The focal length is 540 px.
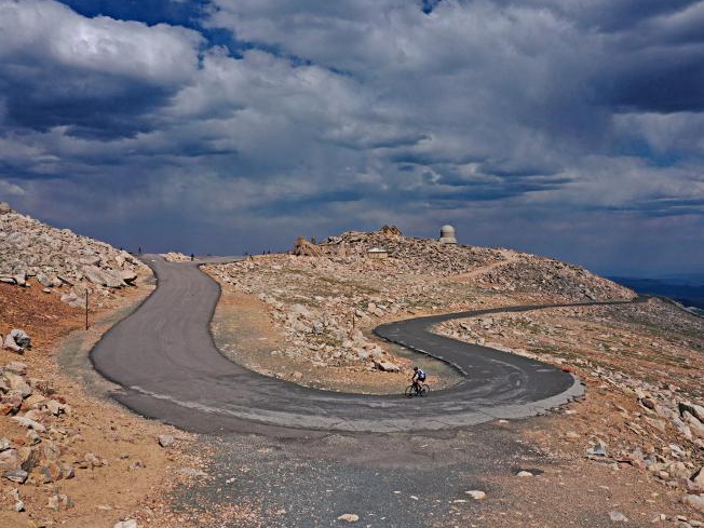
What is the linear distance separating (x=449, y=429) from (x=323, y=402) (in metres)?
4.72

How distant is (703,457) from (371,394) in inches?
470

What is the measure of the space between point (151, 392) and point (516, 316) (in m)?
41.9

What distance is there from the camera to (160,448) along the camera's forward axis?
14.4 metres

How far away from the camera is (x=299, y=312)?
3783 cm

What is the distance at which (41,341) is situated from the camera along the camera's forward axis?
87.9ft

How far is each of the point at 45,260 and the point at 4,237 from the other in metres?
7.57

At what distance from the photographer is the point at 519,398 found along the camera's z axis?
21383 mm

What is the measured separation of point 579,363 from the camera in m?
32.7

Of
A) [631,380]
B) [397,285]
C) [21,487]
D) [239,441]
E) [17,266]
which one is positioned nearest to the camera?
[21,487]

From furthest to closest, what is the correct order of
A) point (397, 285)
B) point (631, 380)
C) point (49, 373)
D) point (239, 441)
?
point (397, 285) → point (631, 380) → point (49, 373) → point (239, 441)

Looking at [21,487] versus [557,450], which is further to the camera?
[557,450]

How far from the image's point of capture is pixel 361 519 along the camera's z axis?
10.8m

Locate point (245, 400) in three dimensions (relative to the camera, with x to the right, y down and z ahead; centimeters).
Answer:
(-376, 483, 1908)

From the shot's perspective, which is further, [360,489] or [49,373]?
[49,373]

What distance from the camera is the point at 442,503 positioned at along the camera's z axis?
11.6 metres

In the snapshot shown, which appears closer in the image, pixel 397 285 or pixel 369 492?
pixel 369 492

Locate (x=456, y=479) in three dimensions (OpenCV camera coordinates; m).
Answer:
(2.53, 5.25, 12.98)

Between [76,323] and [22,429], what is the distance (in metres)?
21.2

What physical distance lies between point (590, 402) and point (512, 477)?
980cm

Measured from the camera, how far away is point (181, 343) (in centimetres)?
2756

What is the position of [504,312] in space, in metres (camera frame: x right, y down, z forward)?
(16.45, 5.24, 57.40)

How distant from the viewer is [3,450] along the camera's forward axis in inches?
447
